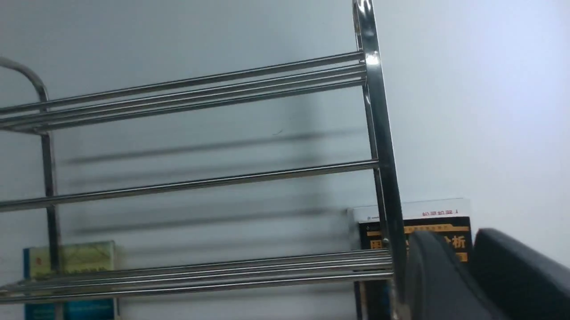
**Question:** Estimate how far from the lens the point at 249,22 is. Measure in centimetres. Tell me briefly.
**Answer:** 87.5 cm, roughly.

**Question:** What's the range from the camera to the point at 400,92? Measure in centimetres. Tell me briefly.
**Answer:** Estimated at 82.0 cm.

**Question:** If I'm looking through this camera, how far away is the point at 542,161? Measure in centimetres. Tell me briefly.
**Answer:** It's about 77.0 cm away.

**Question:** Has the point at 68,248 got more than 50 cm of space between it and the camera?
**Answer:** yes

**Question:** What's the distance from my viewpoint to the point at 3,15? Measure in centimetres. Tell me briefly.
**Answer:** Estimated at 98.1 cm.

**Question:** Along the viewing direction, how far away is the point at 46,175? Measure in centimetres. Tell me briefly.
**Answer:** It's about 88.4 cm away.

